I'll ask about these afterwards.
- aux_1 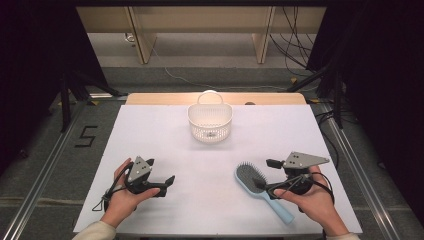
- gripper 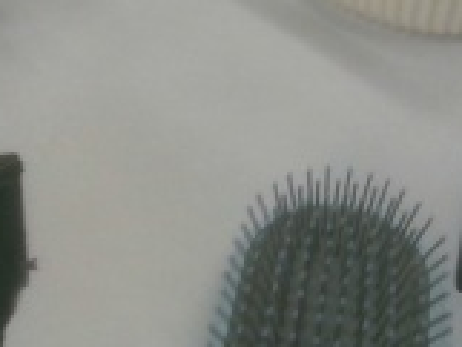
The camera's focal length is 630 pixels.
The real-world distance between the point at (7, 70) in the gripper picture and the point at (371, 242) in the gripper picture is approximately 21.1 cm.
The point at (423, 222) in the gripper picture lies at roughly 24.7 cm from the camera.
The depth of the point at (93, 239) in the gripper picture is 25.2 cm.
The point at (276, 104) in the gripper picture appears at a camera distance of 29.6 cm.
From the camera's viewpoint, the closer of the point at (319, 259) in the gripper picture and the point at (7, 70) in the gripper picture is the point at (319, 259) in the gripper picture.
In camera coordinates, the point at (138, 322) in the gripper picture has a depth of 22.7 cm.
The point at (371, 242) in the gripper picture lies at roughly 23.4 cm from the camera.
